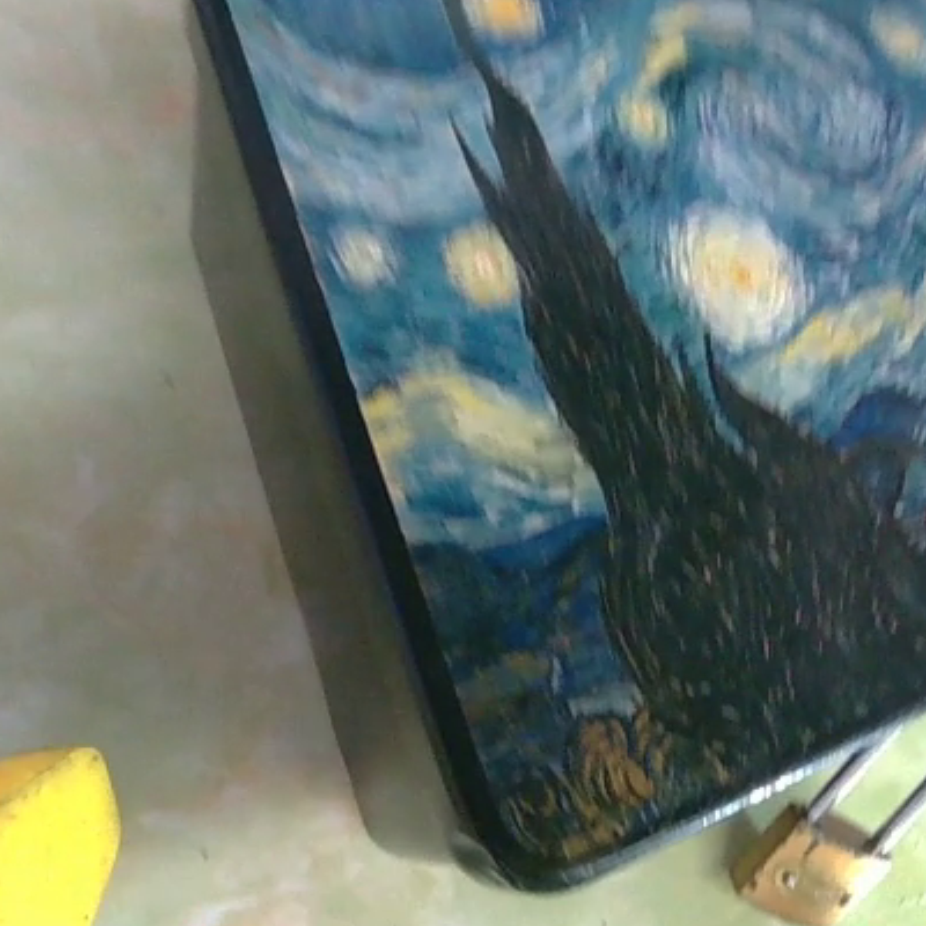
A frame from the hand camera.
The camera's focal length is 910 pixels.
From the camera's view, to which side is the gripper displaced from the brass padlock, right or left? Left.
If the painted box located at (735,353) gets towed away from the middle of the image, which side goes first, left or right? Right.
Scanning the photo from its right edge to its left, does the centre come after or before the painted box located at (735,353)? After.
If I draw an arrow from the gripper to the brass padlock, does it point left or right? Right.
